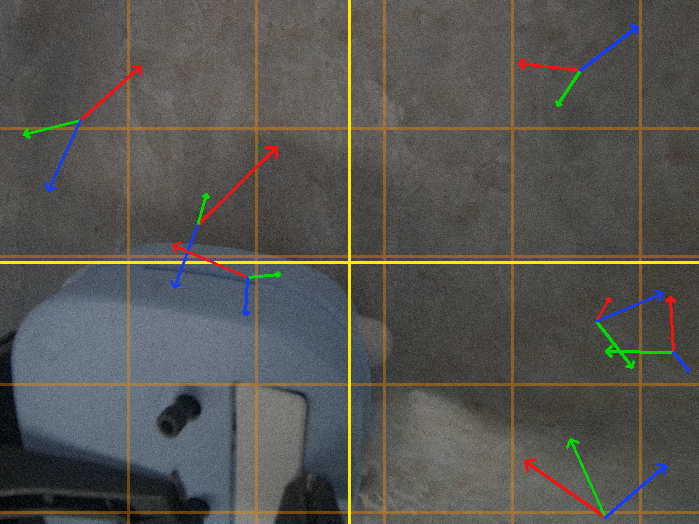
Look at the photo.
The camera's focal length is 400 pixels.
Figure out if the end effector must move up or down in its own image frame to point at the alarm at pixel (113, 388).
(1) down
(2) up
2
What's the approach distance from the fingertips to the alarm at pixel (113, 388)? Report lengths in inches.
0.4 inches.
